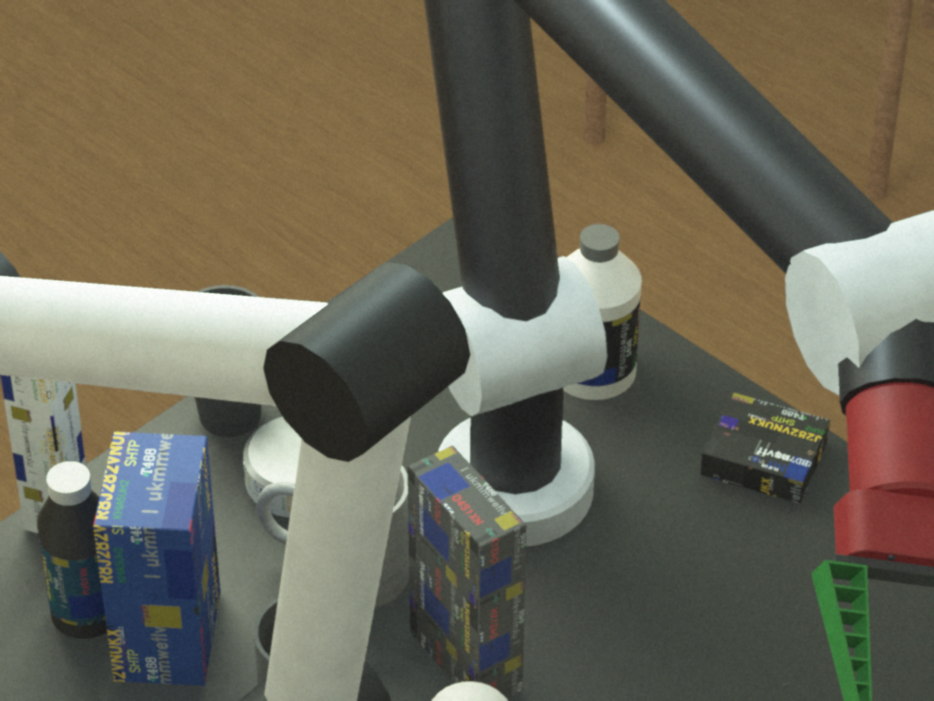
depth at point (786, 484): 7 ft
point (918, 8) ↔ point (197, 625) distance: 7 ft
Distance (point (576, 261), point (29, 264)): 5 ft
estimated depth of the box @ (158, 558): 6 ft
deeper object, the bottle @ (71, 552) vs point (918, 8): Point (918, 8)
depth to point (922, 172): 12 ft
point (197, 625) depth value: 7 ft
